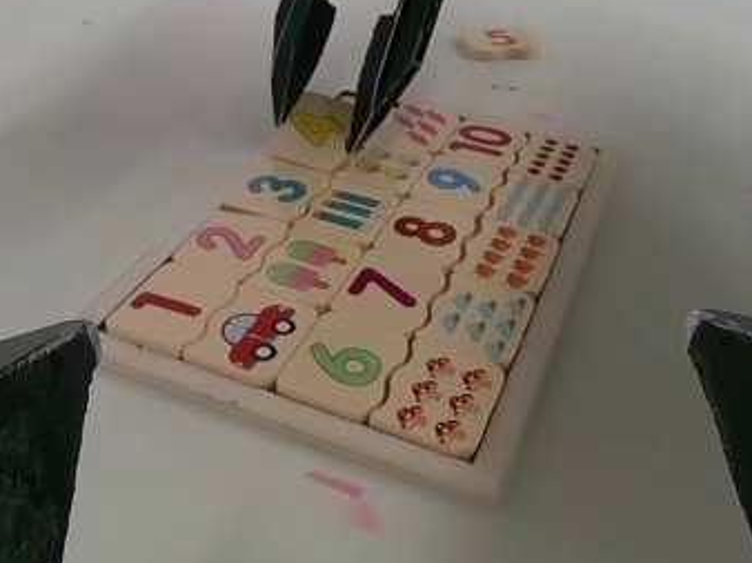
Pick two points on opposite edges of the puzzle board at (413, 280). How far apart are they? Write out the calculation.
Actual size ≈ 12.3 cm
Edges: (208, 209), (557, 330)
Size in the image = √((557 - 208)² + (330 - 209)²) = 369 px
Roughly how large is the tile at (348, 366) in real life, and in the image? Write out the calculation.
Actual size ≈ 2.6 cm
Edges: (298, 349), (386, 380)
Size in the image = √((386 - 298)² + (380 - 349)²) = 93 px
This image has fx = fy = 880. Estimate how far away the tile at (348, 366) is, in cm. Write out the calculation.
Depth = focal length × actual size / size in the image = 880 × 2.6 / 93 = 24.6 cm
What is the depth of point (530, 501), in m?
0.210
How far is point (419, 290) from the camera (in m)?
0.272
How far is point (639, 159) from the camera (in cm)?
35.7
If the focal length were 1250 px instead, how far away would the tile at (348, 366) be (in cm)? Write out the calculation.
Depth = focal length × actual size / size in the image = 1250 × 2.6 / 93 = 34.9 cm
